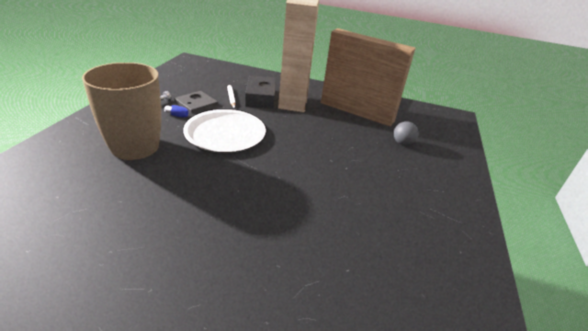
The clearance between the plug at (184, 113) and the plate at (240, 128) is 0.019 m.
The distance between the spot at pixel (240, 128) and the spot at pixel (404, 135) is 0.294 m.
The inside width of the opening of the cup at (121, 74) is 0.094 m.
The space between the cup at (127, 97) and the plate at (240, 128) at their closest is 0.040 m.
